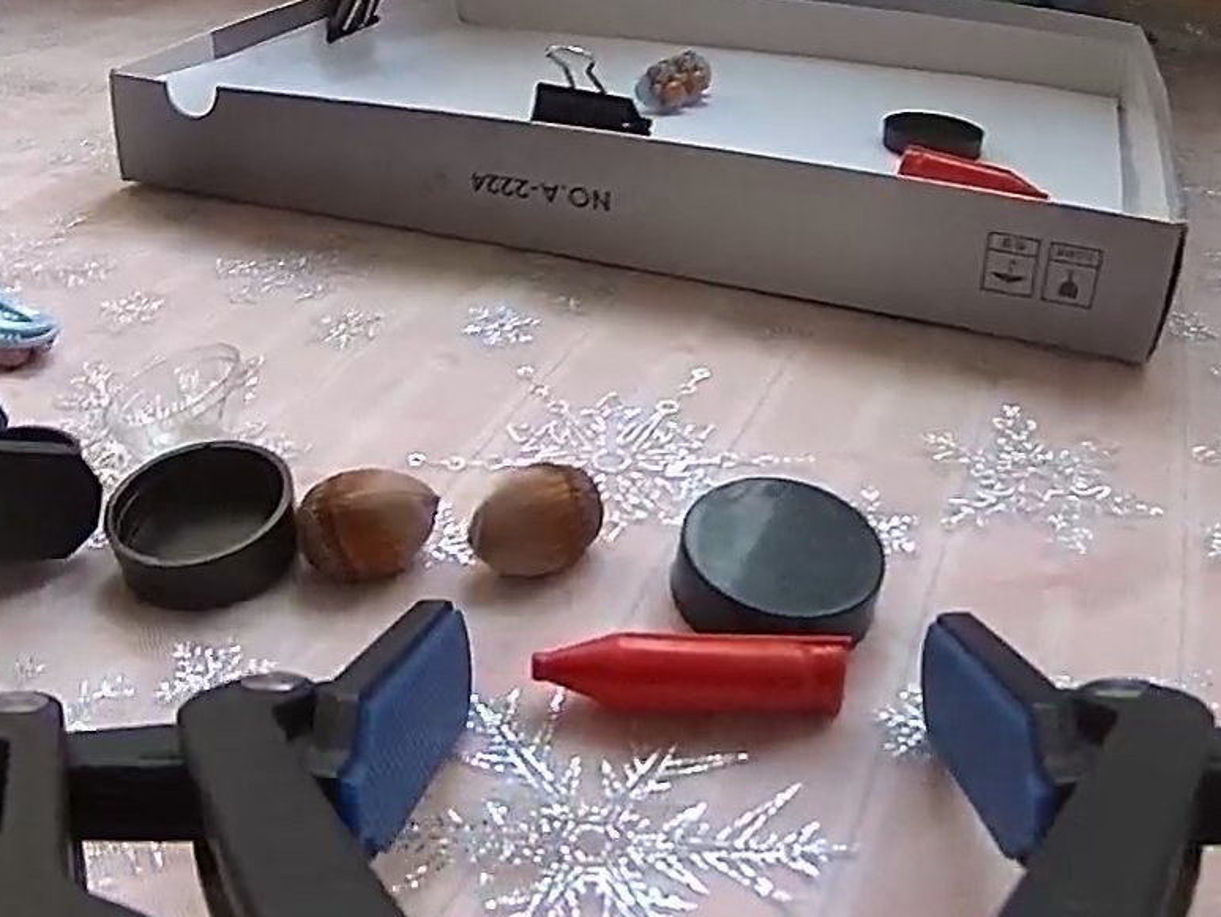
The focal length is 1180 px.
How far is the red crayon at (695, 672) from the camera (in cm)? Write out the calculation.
Actual size ≈ 4.4 cm
Endpoints: (532, 671), (846, 674)
Apparent size = sqrt((846 - 532)^2 + (674 - 671)^2) = 314 px
Depth = focal length * actual size / apparent size = 1180 * 4.4 / 314 = 16.5 cm
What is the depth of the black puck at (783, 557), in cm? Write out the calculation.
Actual size ≈ 3.3 cm
Endpoints: (677, 551), (883, 563)
Apparent size = sqrt((883 - 677)^2 + (563 - 551)^2) = 206 px
Depth = focal length * actual size / apparent size = 1180 * 3.3 / 206 = 18.9 cm
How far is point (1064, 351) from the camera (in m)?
0.26
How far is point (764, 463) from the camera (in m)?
0.22
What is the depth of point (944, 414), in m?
0.24
